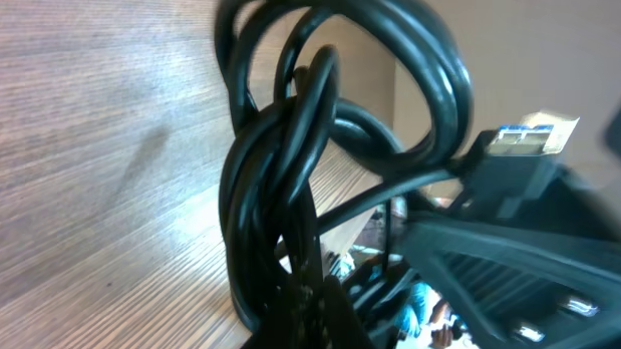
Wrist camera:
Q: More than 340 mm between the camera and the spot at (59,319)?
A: Nope
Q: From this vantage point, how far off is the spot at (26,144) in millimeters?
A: 189 mm
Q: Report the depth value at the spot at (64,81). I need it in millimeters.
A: 200 mm
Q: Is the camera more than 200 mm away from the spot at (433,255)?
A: Nope
